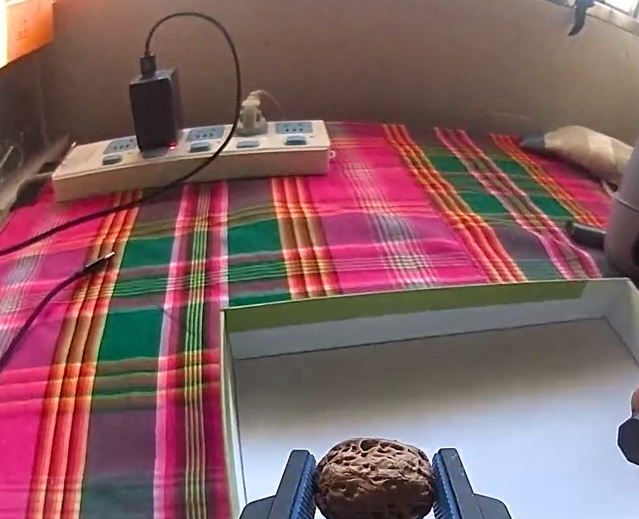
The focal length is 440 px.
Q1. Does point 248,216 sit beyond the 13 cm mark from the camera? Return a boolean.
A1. True

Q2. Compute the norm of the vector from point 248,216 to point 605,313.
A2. About 25.8 cm

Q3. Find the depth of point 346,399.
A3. About 19.7 cm

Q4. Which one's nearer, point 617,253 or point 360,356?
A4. Point 360,356

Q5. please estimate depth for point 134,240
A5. About 30.3 cm

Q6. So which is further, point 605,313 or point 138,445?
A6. Point 605,313

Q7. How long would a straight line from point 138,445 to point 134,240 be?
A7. About 16.9 cm

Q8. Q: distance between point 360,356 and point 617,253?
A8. About 22.4 cm

